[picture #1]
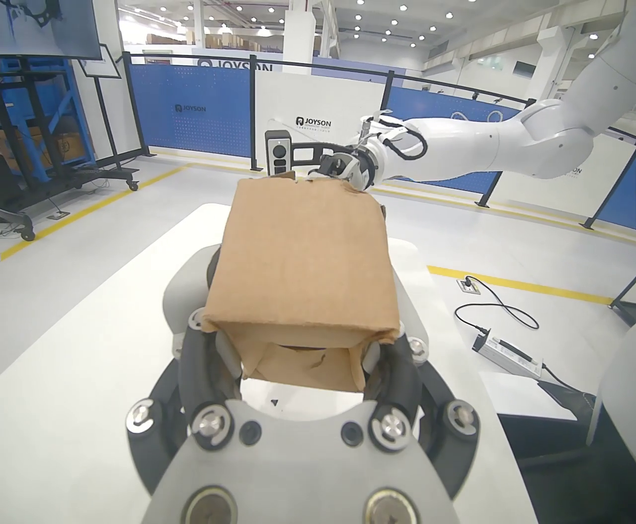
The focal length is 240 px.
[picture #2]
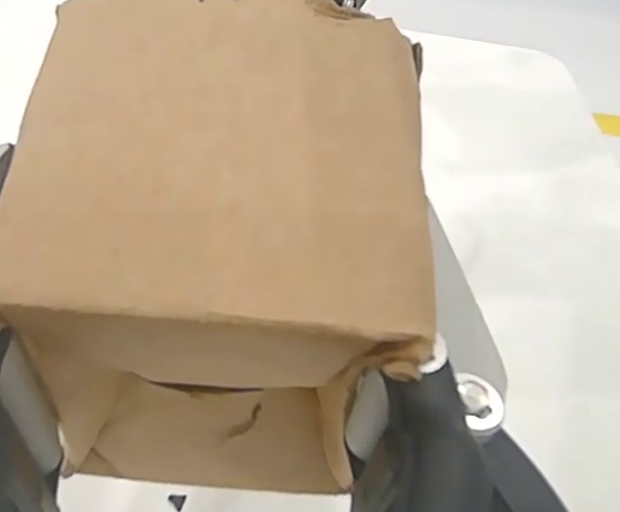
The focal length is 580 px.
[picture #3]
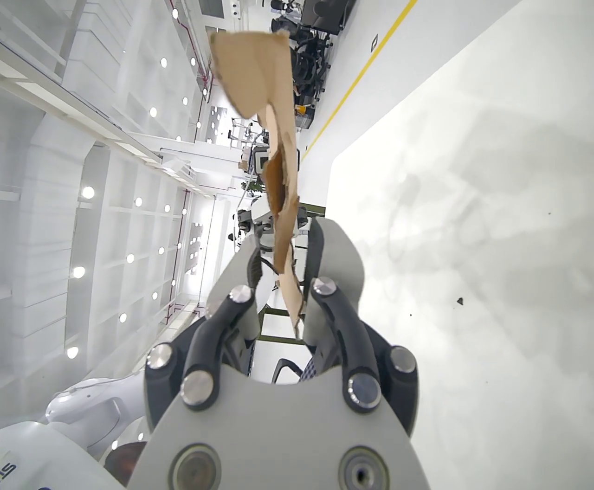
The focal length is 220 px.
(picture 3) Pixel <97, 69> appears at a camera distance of 321.1 centimeters.
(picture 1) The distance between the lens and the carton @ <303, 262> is 9.5 centimeters.
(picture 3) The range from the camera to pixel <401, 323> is 31.5 centimeters.
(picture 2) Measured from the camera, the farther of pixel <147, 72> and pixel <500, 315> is pixel <500, 315>.
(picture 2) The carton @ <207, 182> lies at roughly 9.4 centimeters from the camera.
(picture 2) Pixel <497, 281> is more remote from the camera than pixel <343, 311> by 28.9 centimeters.
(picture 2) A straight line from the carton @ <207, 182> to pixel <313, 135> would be 2.1 centimeters long.
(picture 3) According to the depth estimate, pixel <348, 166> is 58.9 centimeters from the camera.
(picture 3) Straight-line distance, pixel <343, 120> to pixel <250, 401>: 234.6 centimeters.
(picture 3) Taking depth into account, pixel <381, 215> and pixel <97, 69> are 508.7 centimeters apart.
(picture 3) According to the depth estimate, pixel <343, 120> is 204.9 centimeters from the camera.
